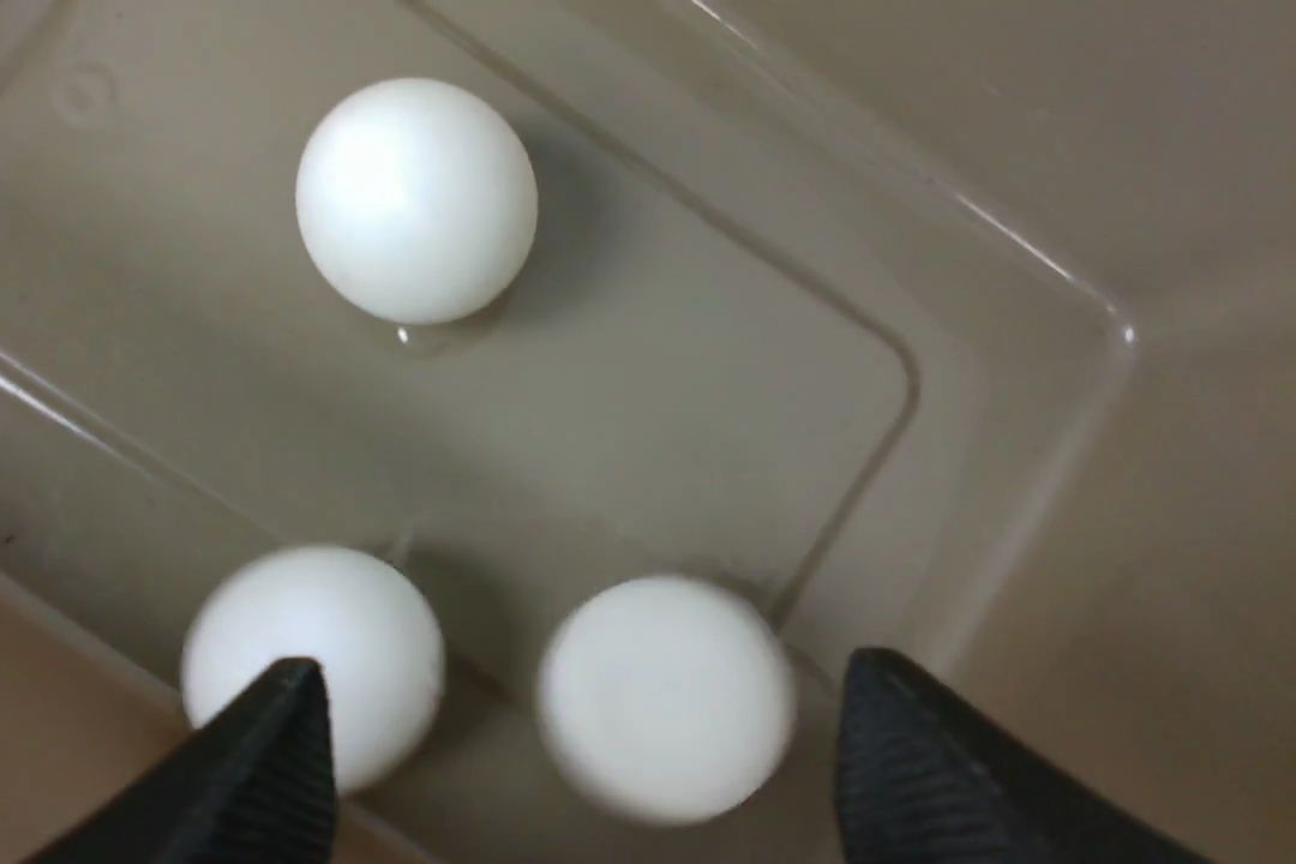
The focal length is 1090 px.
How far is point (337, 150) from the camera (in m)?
0.171
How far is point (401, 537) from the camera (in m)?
0.199
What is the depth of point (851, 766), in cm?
11.4
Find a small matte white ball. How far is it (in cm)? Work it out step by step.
Pixel: (317, 601)
Edge pixels: (204, 604), (436, 711)
Size in the image = sqrt((436 - 204)^2 + (711 - 604)^2) = 255 px
Real size: about 3.9 cm
Distance = focal length * real size / size in the image = 1090 * 3.9 / 255 = 16.7 cm
